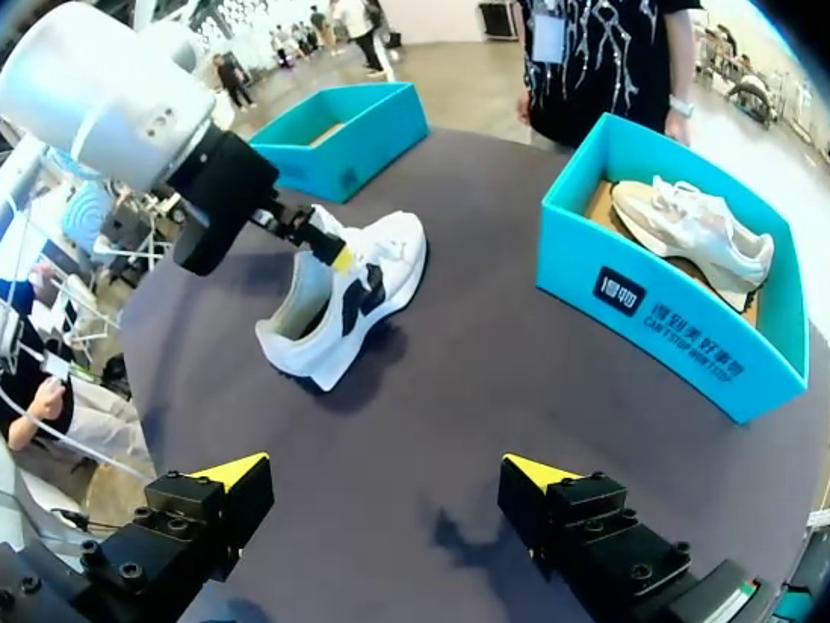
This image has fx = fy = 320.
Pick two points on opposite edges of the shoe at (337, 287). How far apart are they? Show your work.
Real span ≈ 14.2 cm
Opposite edges: (293, 264), (389, 315)
Apparent span = √((389 - 293)² + (315 - 264)²) = 109 px
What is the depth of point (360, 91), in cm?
61.9
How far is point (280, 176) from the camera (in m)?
0.672
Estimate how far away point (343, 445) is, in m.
0.376
